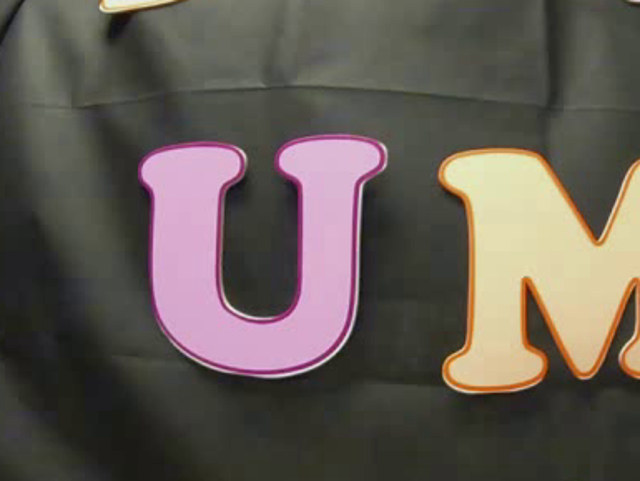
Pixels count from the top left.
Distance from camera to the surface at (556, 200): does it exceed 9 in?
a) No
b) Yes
b
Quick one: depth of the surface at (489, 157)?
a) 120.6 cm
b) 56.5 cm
b
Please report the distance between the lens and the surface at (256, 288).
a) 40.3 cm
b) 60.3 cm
b
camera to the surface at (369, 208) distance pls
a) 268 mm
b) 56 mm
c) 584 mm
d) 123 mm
c
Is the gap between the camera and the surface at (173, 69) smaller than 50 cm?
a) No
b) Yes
a
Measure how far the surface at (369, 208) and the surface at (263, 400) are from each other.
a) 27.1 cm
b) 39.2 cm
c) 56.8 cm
a
